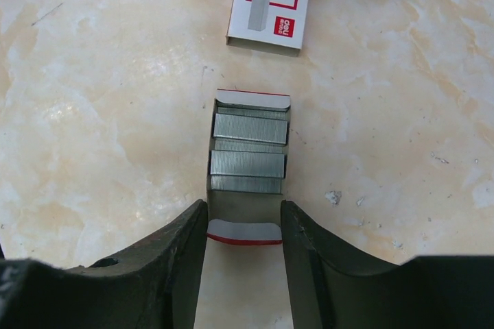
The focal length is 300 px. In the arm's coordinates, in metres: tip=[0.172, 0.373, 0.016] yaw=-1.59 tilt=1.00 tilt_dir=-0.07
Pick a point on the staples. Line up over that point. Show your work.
Staples: at (248, 154)
Going straight down, the gripper lands at: (245, 207)
Error right in the picture ≈ 0.002 m
Error up in the picture ≈ 0.026 m
Picture right, in the arm's axes = (cos(yaw), sin(yaw)) = (cos(-1.59), sin(-1.59)) = (-0.019, -1.000)
Picture up, in the arm's axes = (-sin(yaw), cos(yaw)) = (1.000, -0.019)
Move = error right * picture right + error up * picture up = 0.002 * (-0.019, -1.000) + 0.026 * (1.000, -0.019) = (0.026, -0.002) m
Target = tip + move = (0.172, 0.373) + (0.026, -0.002) = (0.198, 0.371) m
Length of the move = sqrt(0.026^2 + (-0.002)^2) = 0.026 m
Lined up before moving (within 0.02 m)? 0.026 >= 0.02, so no
